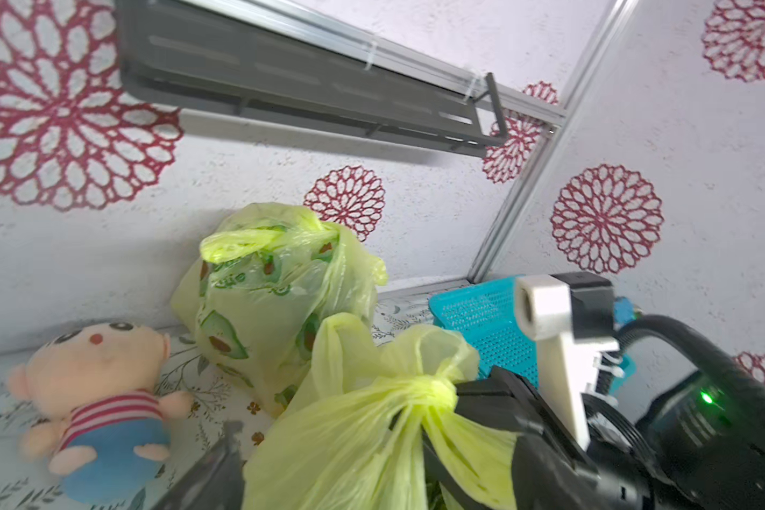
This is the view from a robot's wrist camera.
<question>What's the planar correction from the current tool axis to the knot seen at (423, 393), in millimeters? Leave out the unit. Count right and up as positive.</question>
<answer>19, -65</answer>
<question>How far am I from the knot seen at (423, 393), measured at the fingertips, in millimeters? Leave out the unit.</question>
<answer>104</answer>
